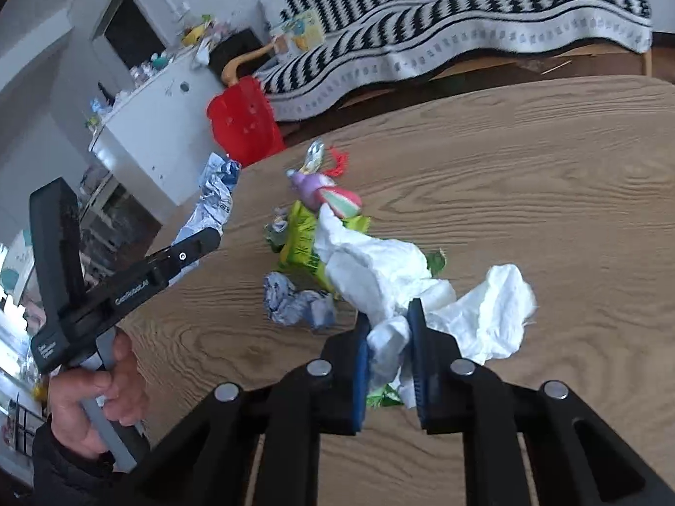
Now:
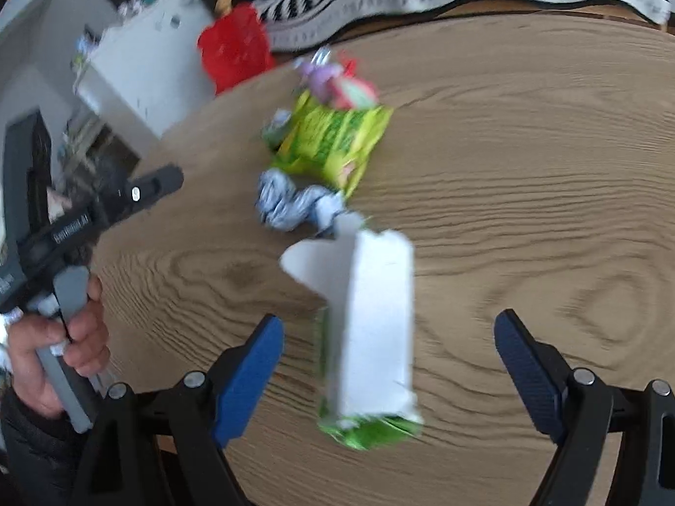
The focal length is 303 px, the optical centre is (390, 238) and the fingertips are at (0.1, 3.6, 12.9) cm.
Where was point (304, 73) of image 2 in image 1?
[294, 183]
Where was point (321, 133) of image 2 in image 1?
[311, 243]
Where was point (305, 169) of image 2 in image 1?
[301, 273]
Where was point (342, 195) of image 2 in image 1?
[331, 297]
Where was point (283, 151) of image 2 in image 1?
[283, 255]
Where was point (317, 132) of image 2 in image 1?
[308, 243]
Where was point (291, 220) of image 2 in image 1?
[291, 318]
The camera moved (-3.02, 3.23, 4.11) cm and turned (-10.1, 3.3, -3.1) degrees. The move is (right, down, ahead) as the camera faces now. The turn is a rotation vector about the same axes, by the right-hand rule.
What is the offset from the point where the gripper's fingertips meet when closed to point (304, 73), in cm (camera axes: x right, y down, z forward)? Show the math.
Same point in image 1: (294, 183)
Lens distortion: too large to triangulate
Estimated depth ~ 22.8 cm
Right of the camera ~ -7.6 cm
Down from the camera ~ -14.4 cm
Offset = (right, down, depth) - fingertips = (-7.6, -14.4, 22.8) - (0.1, 3.6, 12.9) = (-7.7, -18.0, 9.9) cm
Would the fingertips close on that exact spot? no
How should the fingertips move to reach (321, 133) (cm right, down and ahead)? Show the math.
Same point in image 1: (311, 243)
Lens distortion: too large to triangulate
Estimated depth ~ 20.7 cm
Right of the camera ~ -5.0 cm
Down from the camera ~ -7.7 cm
Offset = (right, down, depth) - fingertips = (-5.0, -7.7, 20.7) - (0.1, 3.6, 12.9) = (-5.1, -11.3, 7.8) cm
Would the fingertips close on that exact spot? no
